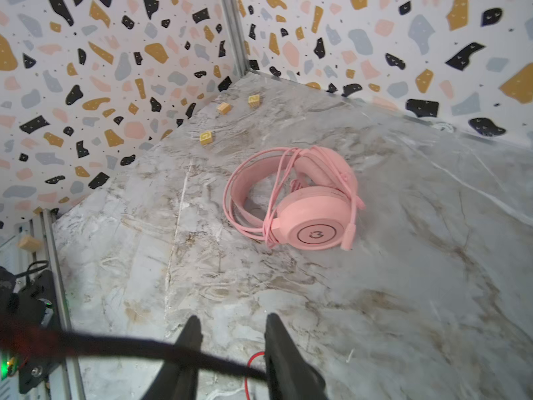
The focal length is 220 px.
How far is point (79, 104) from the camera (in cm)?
55.9
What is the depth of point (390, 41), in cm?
42.1
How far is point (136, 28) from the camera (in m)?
0.558
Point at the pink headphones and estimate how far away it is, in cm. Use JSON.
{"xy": [315, 220], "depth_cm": 28.0}
